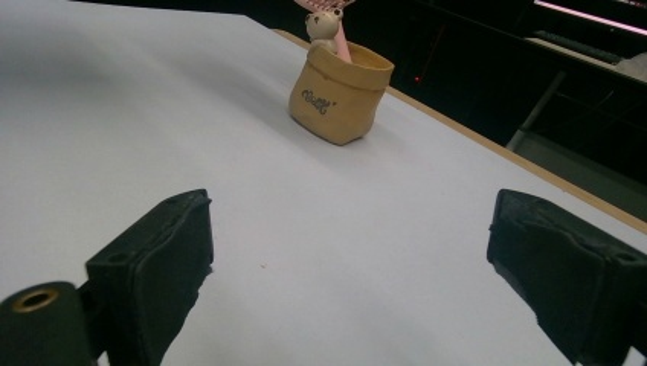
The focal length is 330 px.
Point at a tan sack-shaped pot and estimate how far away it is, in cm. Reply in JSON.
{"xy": [337, 92], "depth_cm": 28.5}
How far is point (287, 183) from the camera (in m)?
0.247
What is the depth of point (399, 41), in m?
1.530
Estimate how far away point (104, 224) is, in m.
0.175
